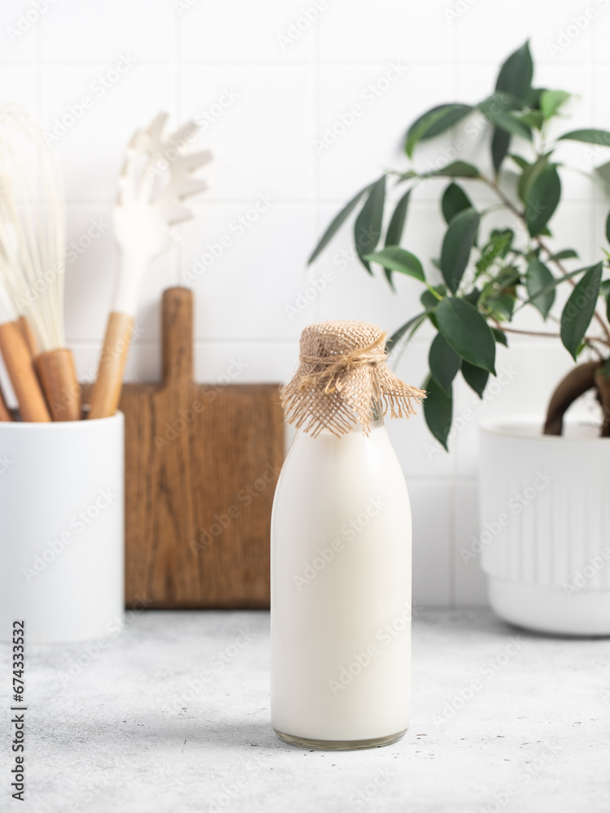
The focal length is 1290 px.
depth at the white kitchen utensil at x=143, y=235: 33.2 in.
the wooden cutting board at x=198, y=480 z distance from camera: 33.8 in.
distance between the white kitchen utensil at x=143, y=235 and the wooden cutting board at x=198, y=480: 6.5 in.
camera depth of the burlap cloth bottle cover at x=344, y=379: 24.1 in.
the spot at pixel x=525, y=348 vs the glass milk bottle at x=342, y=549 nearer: The glass milk bottle at x=342, y=549.
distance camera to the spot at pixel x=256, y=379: 34.5 in.
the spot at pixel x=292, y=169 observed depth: 34.1 in.
